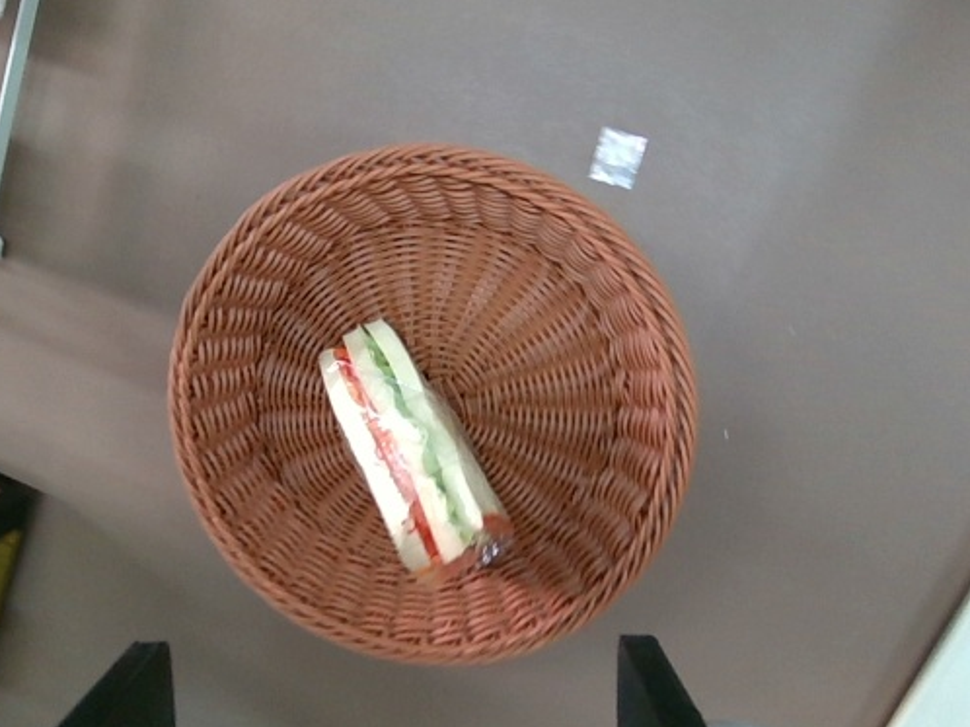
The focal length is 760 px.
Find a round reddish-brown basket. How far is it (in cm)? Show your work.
Location: (521, 297)
Edges: (172, 403), (694, 403)
Size in pixels = 694 - 172 = 522 px
Actual size ~ 29.0 cm
Depth = focal length * actual size / size in pixels = 760 * 29.0 / 522 = 42.2 cm
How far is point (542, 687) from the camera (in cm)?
49.9
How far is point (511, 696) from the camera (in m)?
0.503
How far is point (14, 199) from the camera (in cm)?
47.7
